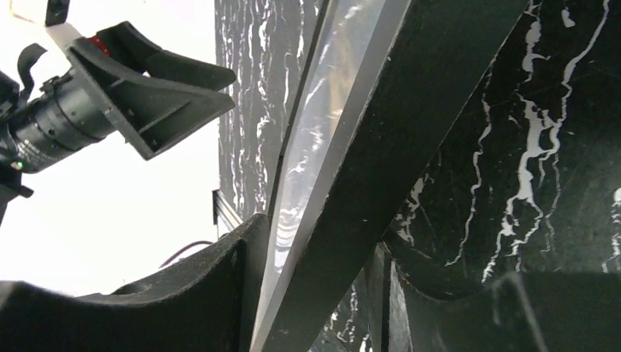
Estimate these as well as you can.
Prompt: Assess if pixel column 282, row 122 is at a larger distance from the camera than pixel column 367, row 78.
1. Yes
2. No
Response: 1.

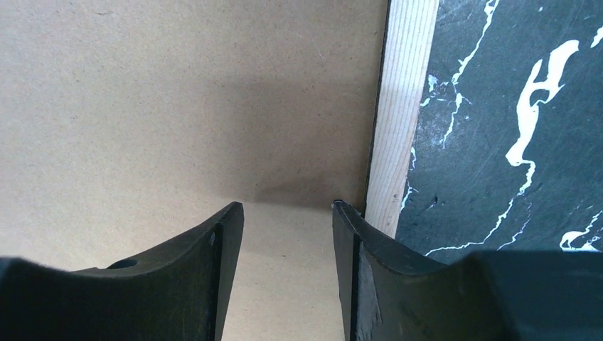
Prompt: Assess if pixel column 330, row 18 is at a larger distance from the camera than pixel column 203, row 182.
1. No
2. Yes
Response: 1.

